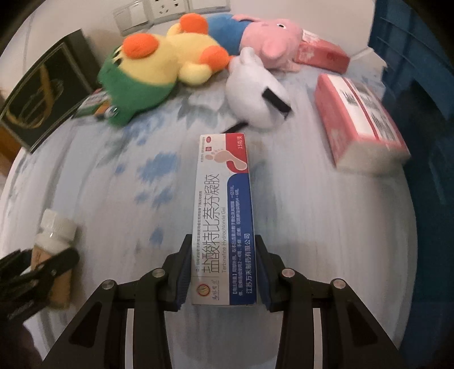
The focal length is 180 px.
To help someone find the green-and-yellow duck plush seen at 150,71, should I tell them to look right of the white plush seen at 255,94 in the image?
No.

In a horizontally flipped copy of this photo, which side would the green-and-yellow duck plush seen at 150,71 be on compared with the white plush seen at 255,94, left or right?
Right.

